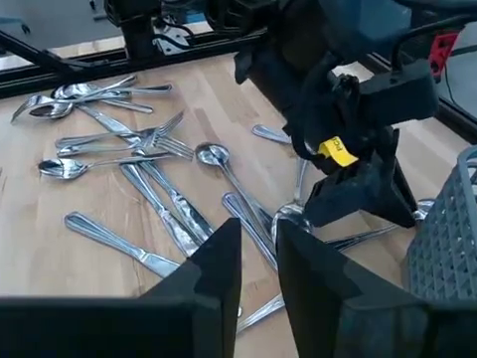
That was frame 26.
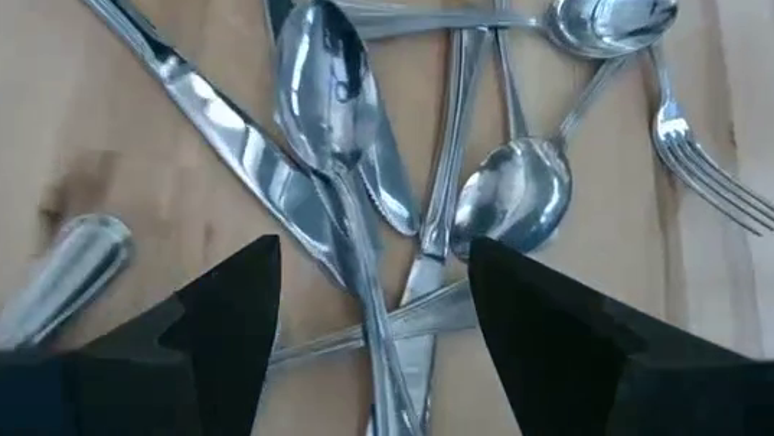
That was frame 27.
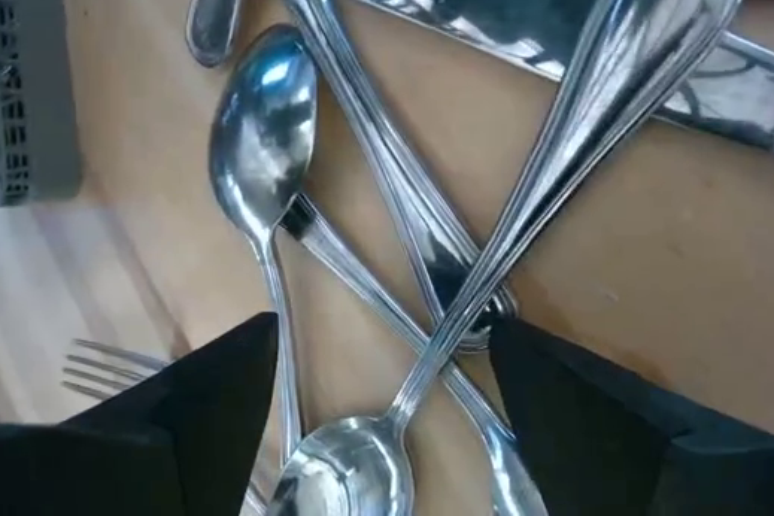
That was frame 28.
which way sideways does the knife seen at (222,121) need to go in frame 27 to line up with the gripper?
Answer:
Right.
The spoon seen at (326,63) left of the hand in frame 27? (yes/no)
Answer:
Yes.
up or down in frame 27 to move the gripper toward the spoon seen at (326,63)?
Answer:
Up.
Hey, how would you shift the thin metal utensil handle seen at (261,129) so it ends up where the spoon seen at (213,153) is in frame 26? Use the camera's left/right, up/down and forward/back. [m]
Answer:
Left by 0.067 metres, down by 0.036 metres and back by 0.037 metres.
